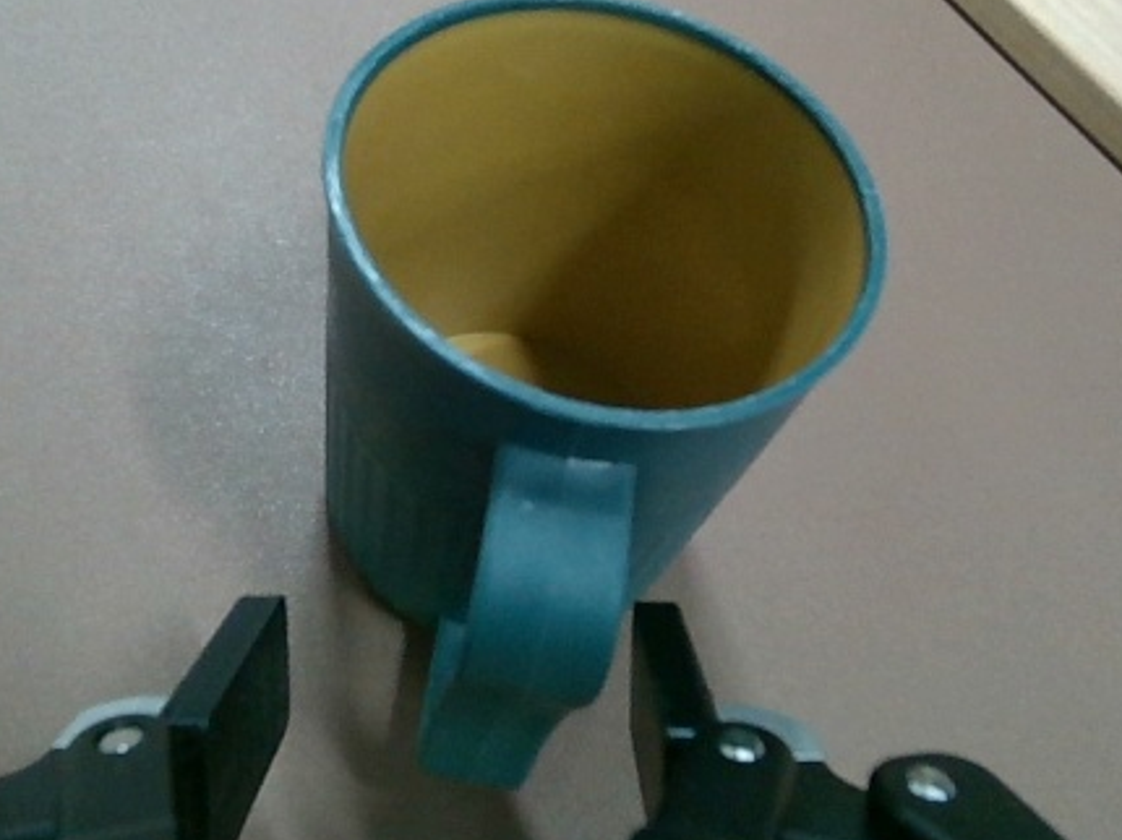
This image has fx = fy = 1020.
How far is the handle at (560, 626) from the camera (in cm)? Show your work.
True size ≈ 1.7 cm
Edge pixels: (472, 604), (613, 640)
Size in pixels = √((613 − 472)² + (640 − 604)²) = 146 px
Distance = focal length × true size ÷ size in pixels = 1020 × 1.7 ÷ 146 = 11.9 cm
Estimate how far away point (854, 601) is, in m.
0.217
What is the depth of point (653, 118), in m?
0.181
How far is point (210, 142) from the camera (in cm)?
26.3
